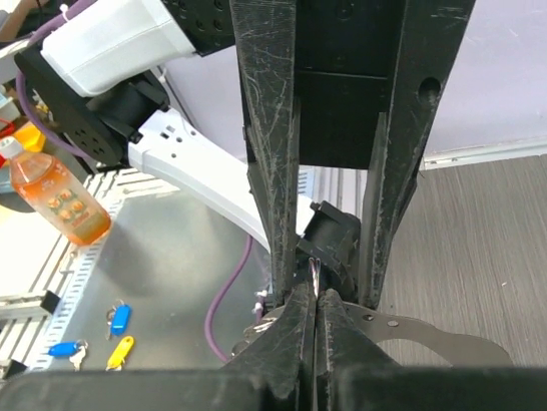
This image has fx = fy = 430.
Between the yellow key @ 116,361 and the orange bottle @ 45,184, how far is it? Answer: 0.296 m
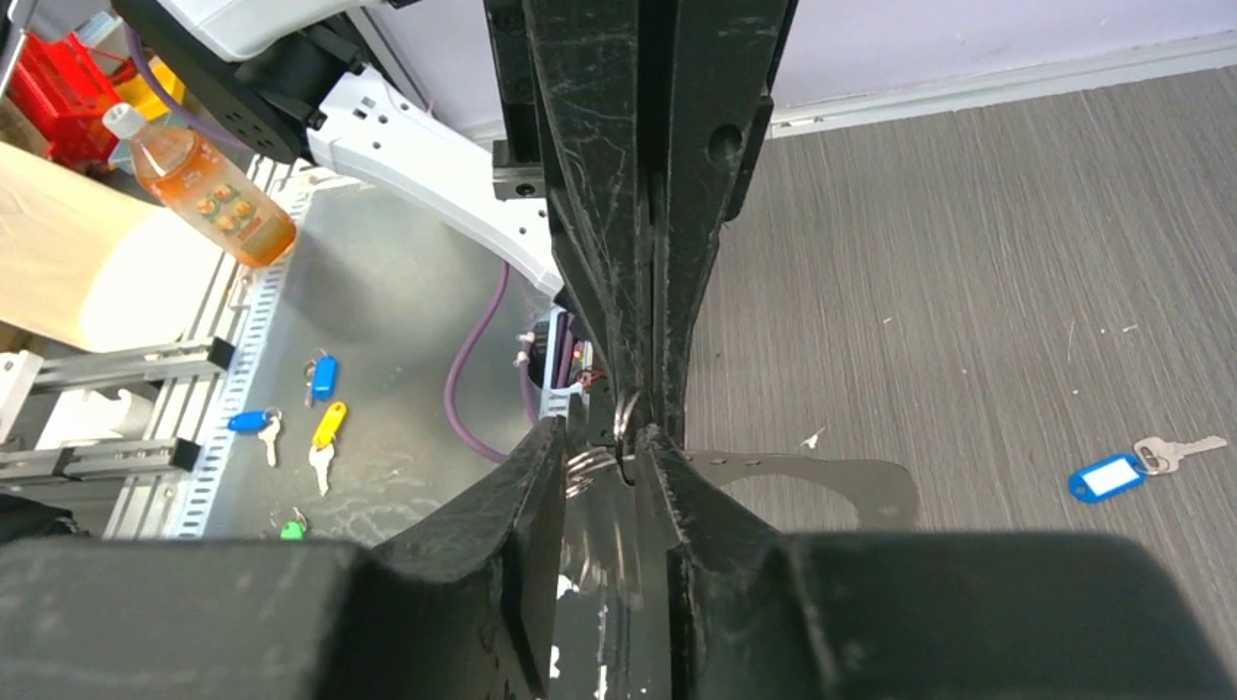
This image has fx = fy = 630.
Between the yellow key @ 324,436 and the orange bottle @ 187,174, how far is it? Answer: 0.298 m
